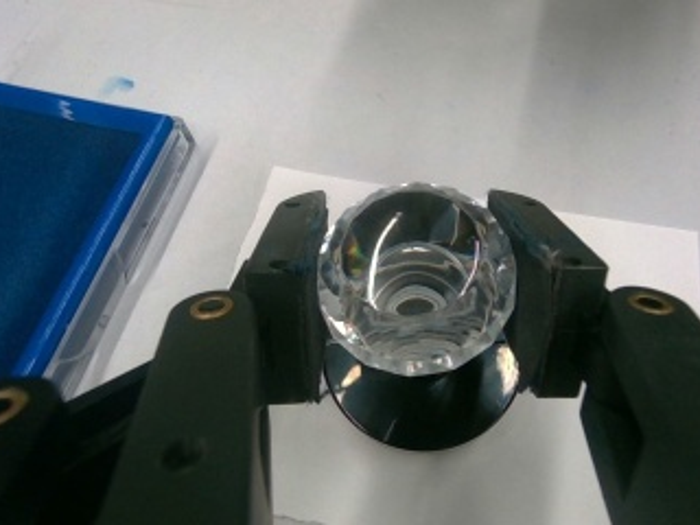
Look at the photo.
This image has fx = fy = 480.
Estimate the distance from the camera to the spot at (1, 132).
Around 6.7 inches
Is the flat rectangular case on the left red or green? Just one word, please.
Blue
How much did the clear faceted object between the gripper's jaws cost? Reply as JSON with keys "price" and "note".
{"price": null, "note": "The price can't be told from the photo."}
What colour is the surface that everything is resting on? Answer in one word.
White
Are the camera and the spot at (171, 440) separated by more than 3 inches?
No
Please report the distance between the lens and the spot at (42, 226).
Around 6.0 inches
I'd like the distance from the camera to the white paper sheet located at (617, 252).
Around 5.7 inches
